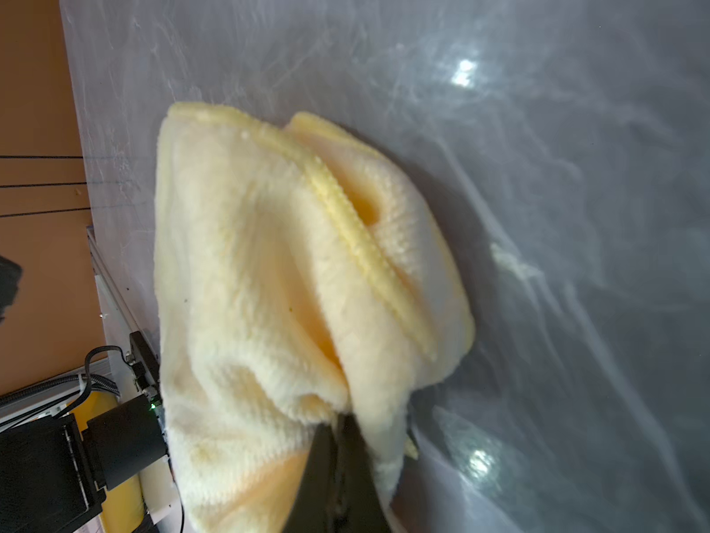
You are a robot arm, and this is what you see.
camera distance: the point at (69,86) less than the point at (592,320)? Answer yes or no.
no
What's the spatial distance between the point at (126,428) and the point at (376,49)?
roughly 0.365 m
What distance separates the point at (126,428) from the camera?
roughly 0.280 m
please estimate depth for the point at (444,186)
roughly 0.076 m
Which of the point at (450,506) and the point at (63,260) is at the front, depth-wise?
the point at (450,506)
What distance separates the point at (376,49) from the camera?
roughly 0.080 m
